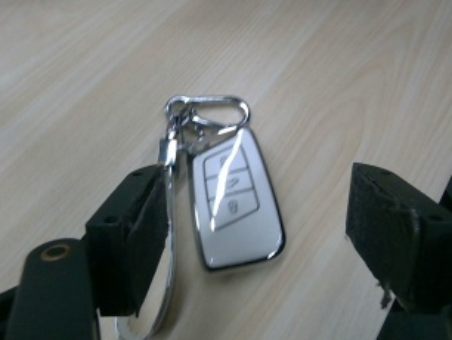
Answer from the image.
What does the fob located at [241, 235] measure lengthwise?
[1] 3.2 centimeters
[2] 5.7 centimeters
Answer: 2
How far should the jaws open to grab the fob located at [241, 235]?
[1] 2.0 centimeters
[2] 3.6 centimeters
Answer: 2
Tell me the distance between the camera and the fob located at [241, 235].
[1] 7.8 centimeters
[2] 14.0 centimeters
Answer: 2
